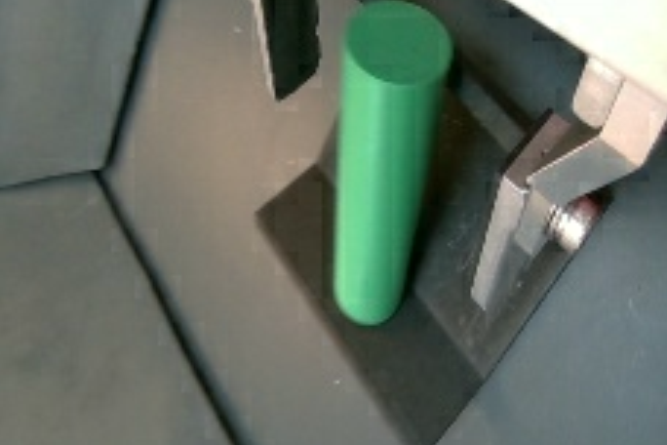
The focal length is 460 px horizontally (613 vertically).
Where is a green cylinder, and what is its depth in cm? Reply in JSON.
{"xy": [396, 54], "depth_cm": 13.2}
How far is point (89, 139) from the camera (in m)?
0.356
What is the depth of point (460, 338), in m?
0.205
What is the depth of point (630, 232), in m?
0.172
